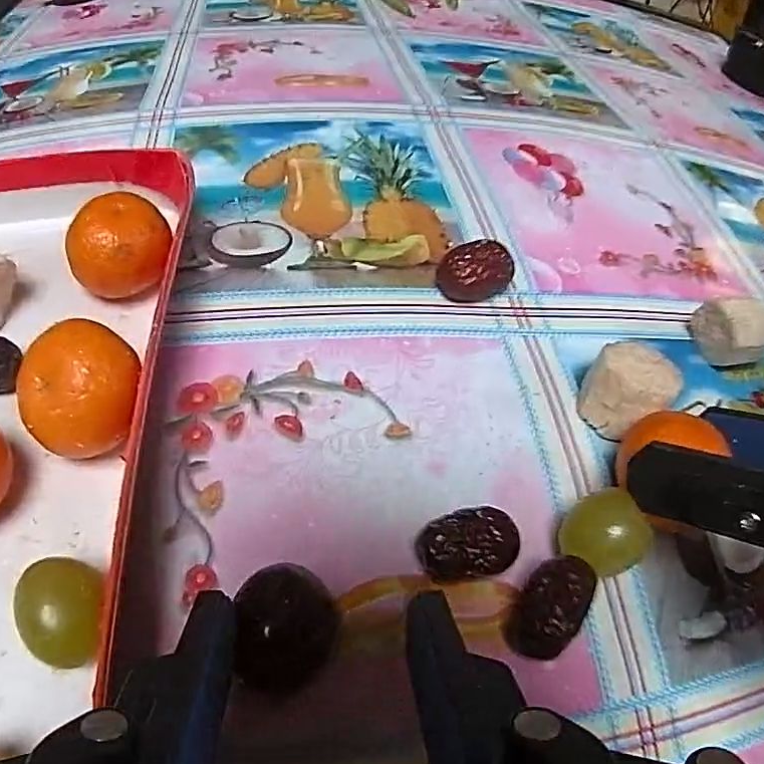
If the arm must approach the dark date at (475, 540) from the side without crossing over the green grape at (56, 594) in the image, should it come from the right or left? right
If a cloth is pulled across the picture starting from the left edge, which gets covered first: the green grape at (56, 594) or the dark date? the green grape
